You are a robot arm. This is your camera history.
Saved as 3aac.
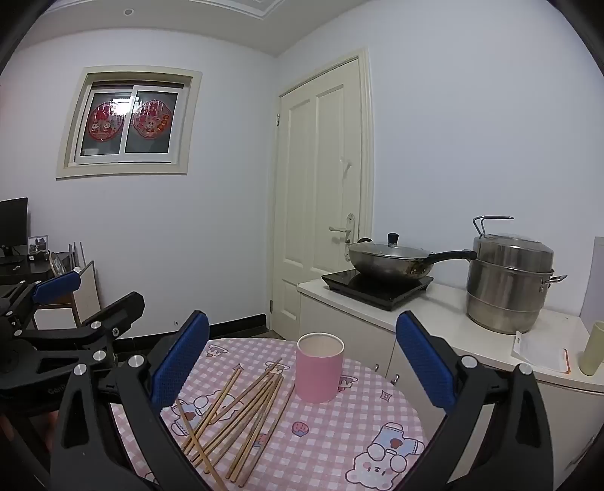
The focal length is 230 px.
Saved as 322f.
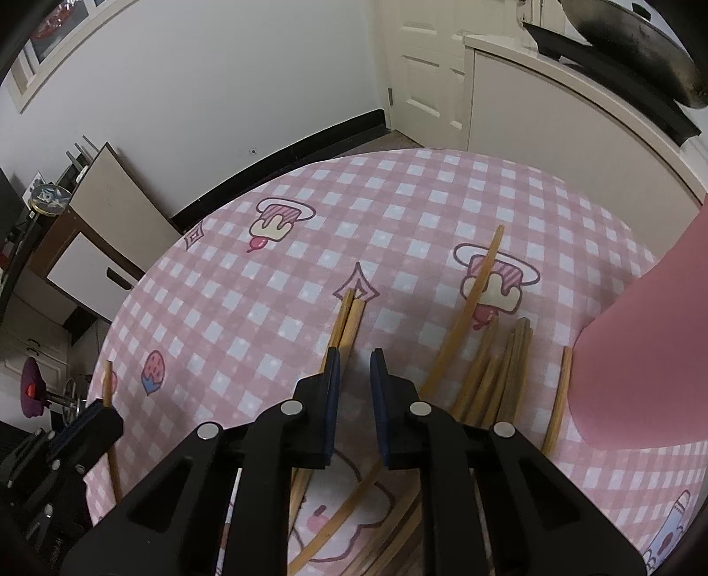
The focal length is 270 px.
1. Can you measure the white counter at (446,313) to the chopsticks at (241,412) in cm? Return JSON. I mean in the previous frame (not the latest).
{"value_cm": 58.4}
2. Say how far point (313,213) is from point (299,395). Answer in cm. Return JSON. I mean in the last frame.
{"value_cm": 13.4}
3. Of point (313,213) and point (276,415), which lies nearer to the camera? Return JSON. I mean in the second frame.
{"value": "point (276,415)"}
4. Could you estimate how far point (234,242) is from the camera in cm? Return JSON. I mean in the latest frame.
{"value_cm": 18.9}
